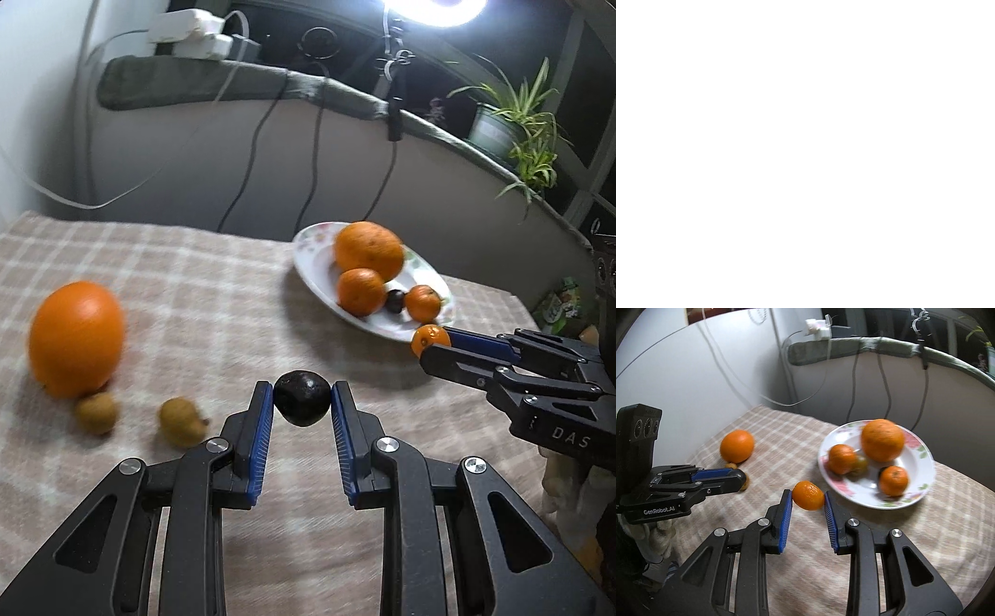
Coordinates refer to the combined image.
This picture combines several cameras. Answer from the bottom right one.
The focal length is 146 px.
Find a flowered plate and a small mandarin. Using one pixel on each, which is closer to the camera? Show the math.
Flowered plate: at (921, 474), depth: about 15.6 cm
Small mandarin: at (808, 499), depth: about 11.1 cm
Depths: 11.1 < 15.6
Closer to the camera: small mandarin
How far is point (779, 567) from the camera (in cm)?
12.9
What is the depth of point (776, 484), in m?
0.223
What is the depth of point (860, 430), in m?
0.249
